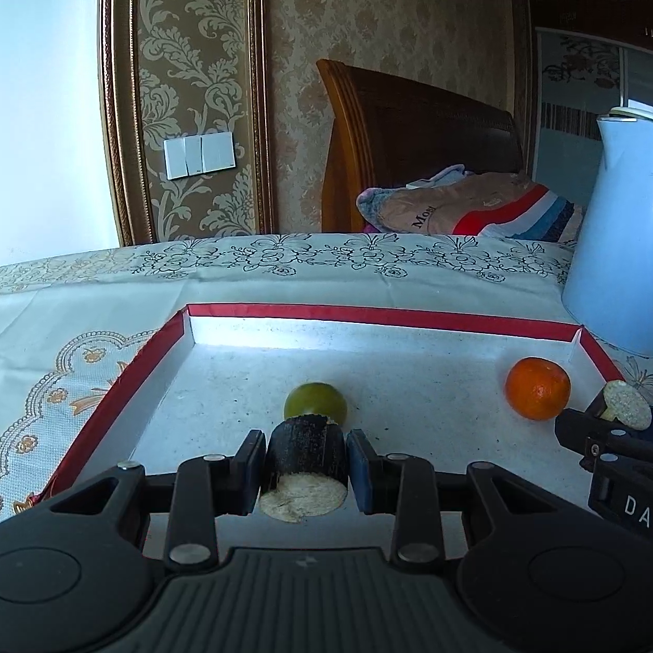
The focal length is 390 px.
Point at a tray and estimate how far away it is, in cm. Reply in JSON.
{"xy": [420, 378], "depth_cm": 25.4}
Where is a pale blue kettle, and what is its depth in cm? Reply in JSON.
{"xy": [619, 240], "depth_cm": 26.1}
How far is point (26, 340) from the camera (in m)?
0.31
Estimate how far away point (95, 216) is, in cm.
68.6
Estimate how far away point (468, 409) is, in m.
0.23
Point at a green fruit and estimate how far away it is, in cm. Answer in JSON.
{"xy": [310, 397], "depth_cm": 20.2}
